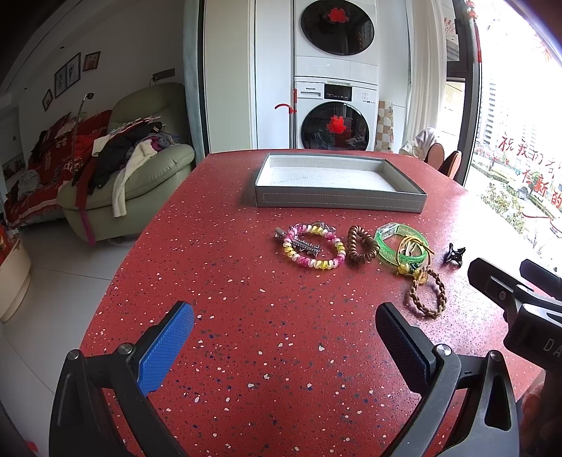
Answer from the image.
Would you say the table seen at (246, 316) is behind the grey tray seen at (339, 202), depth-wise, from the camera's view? No
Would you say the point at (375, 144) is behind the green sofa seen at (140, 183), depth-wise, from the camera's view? Yes
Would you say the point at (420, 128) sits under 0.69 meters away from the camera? No
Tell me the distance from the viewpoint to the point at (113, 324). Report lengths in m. The point at (113, 324) lies at roughly 0.158 meters from the camera.
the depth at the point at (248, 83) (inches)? The depth of the point at (248, 83) is 36.9 inches.
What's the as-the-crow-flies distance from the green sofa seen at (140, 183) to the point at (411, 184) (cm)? The 3D distance between the green sofa seen at (140, 183) and the point at (411, 184) comes to 110.1 centimeters.
